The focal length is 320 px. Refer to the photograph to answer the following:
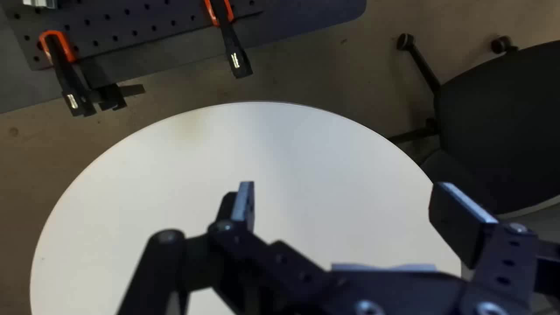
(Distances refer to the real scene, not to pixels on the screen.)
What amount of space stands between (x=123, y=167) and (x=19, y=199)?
4.089 feet

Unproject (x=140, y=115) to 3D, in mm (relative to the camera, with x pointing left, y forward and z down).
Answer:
(570, 1316, -171)

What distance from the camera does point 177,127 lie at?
1.654 feet

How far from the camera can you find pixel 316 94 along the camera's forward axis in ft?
4.396

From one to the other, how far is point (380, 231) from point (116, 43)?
49.7 cm

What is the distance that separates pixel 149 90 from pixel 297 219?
1.006 metres

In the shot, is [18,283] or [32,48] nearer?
[32,48]

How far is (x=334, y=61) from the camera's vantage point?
4.287 ft

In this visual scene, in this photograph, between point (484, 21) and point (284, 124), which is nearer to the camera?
point (284, 124)

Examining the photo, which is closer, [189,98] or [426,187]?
[426,187]

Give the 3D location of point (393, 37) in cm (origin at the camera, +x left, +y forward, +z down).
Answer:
(-46.2, 129.6, -48.4)

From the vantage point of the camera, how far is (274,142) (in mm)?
508

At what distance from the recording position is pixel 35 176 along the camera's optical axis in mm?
1365

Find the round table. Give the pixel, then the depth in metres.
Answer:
(218, 175), 0.525 metres

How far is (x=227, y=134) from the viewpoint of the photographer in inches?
20.05

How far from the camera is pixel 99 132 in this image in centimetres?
132.6

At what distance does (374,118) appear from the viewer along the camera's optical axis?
4.544ft

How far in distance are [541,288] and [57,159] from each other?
160.5 centimetres
